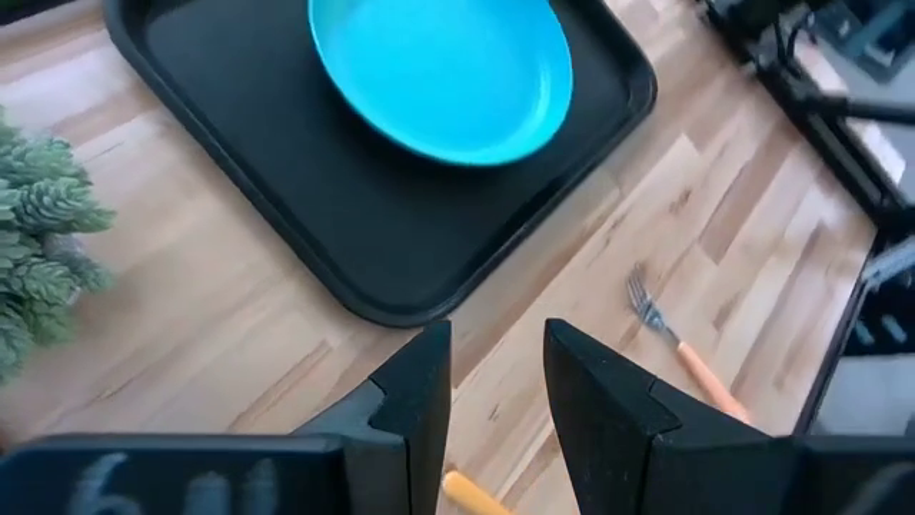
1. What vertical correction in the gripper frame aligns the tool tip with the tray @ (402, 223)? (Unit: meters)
down 0.048 m
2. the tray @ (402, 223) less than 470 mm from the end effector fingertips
yes
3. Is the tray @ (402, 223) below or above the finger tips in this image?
above
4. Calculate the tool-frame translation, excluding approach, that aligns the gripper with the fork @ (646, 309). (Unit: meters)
right 0.179 m, down 0.151 m
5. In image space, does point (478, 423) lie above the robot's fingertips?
no
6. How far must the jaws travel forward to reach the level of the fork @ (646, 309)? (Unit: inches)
13.0 in
